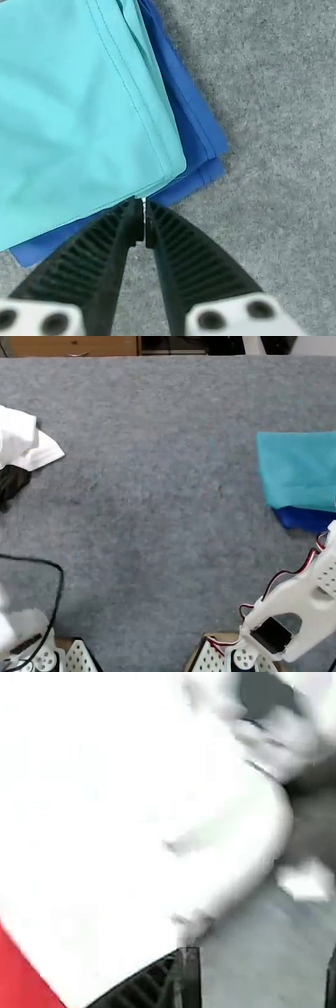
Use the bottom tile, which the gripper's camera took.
Q: Using depth, how far is the crumpled white fabric shirt @ (x=90, y=794) from the spot at pixel (x=163, y=853)?
A. 7.0 cm
B. 1.8 cm
C. 3.5 cm
A: C.
Q: Give me the depth of the crumpled white fabric shirt @ (x=90, y=794).
A. 21.2 cm
B. 35.4 cm
C. 59.0 cm
D. 98.4 cm
A: A.
Q: Could you estimate how far the spot at pixel (x=230, y=811) is from the camera?
A. 14.2 cm
B. 20.8 cm
A: B.
Q: Say the depth of the spot at pixel (x=163, y=853).
A. 9.6 cm
B. 20.8 cm
A: B.
Q: So how far away from us is the spot at pixel (x=286, y=814) in this picture?
A. 21.6 cm
B. 41.3 cm
C. 79.0 cm
D. 11.3 cm
A: A.
Q: I want to know how far the spot at pixel (x=302, y=770) is from the camera.
A. 72.7 cm
B. 48.3 cm
C. 21.3 cm
D. 32.1 cm
A: C.
Q: Distance from the spot at pixel (x=286, y=814) to the spot at pixel (x=230, y=811)?
A. 6.8 cm
B. 2.5 cm
C. 4.1 cm
A: B.
